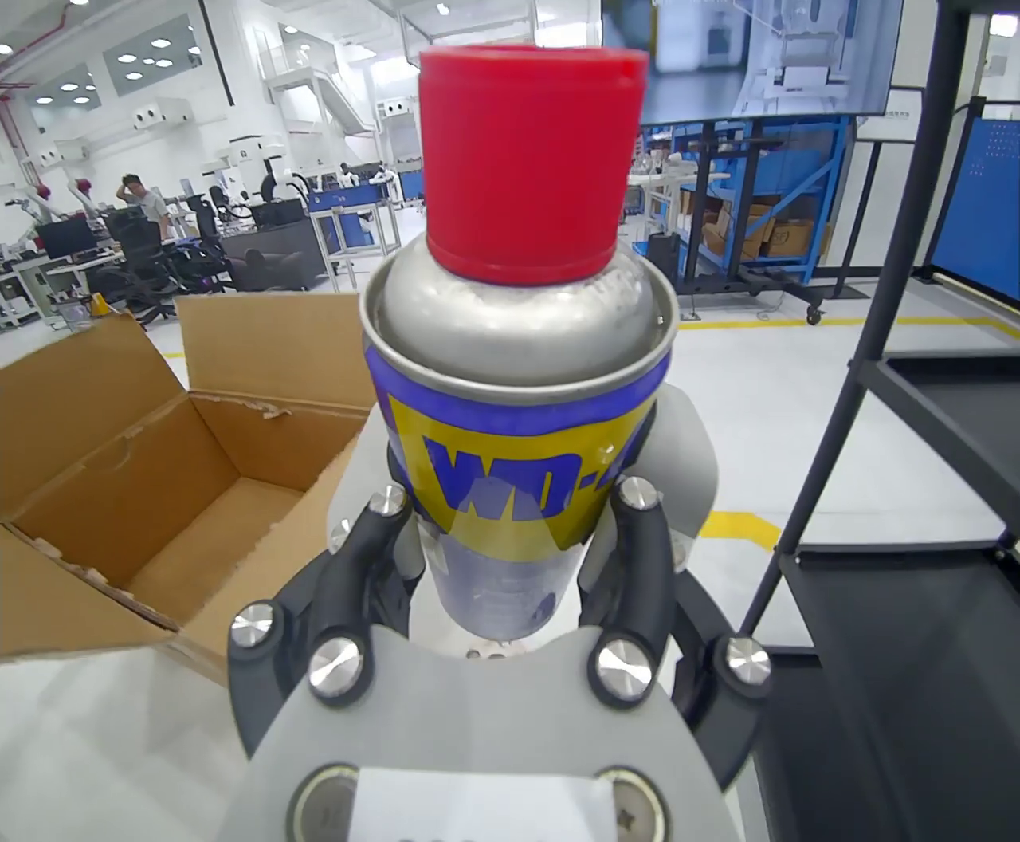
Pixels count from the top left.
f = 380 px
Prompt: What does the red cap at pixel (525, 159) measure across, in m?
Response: about 0.031 m

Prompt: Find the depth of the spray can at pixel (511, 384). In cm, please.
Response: about 6.3 cm

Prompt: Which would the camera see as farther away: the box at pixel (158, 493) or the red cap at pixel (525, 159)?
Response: the box

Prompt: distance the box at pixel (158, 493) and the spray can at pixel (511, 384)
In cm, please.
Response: about 60.5 cm

